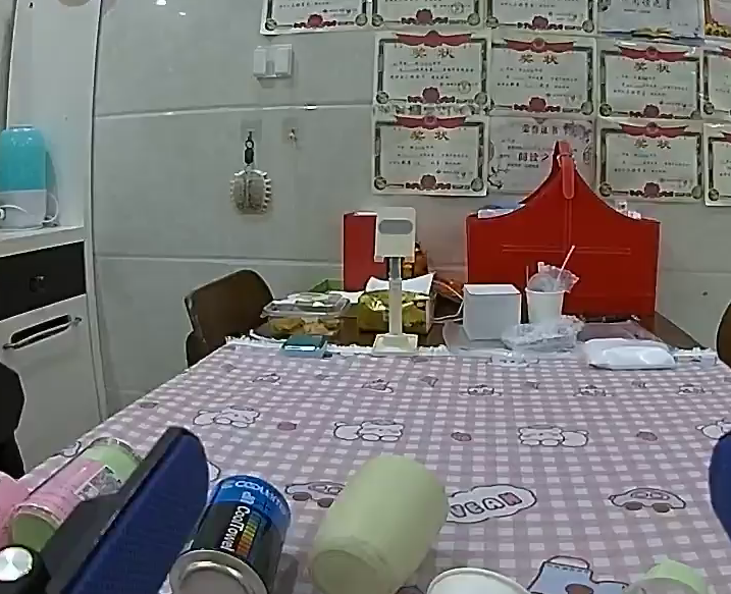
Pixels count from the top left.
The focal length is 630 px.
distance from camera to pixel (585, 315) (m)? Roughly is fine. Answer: 1.3
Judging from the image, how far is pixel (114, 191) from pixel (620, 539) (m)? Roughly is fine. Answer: 1.6
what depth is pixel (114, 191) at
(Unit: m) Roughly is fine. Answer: 1.7
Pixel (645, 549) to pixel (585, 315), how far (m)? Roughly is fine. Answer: 0.9
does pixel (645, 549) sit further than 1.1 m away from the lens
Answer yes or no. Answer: no
